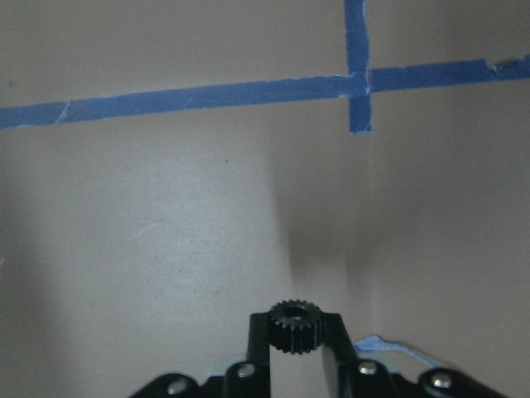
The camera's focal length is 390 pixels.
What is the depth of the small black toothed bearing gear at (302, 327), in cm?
14.9
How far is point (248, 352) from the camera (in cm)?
12.9
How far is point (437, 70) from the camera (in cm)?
16.8
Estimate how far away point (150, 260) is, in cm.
19.5
